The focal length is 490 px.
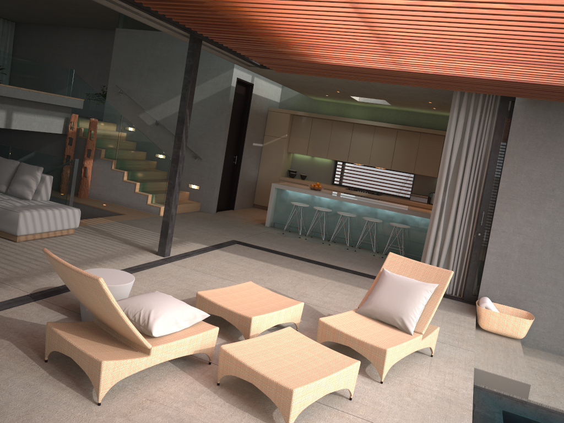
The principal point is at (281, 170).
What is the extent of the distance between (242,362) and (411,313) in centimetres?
182

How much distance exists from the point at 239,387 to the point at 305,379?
59 cm

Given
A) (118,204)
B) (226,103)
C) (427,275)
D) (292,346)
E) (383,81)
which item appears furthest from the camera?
(226,103)

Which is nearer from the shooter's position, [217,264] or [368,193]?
[217,264]

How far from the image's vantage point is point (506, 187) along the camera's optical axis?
6354mm

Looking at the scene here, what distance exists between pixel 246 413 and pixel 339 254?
212 inches

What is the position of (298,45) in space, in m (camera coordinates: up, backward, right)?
(1.29, -5.05, 0.17)

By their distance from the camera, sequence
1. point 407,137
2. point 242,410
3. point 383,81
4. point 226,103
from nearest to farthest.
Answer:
point 242,410
point 383,81
point 226,103
point 407,137

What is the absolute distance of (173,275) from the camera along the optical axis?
5848mm

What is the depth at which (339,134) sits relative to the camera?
464 inches

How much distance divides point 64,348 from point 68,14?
12464 millimetres

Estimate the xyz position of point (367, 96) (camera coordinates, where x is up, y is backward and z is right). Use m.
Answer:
(1.50, -9.82, 1.72)

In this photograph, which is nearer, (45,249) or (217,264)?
(45,249)

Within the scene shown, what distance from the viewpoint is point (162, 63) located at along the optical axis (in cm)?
1101

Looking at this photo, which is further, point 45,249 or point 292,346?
point 292,346

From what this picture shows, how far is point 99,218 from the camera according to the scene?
26.8 feet

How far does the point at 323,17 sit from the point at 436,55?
1264 millimetres

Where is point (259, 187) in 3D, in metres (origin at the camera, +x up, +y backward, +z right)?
(-0.43, -12.33, -0.58)

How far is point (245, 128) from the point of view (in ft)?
37.1

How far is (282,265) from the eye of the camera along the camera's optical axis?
23.4ft

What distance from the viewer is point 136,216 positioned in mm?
8903

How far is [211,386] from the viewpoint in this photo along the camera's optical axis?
136 inches

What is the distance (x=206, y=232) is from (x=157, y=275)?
2.76 meters
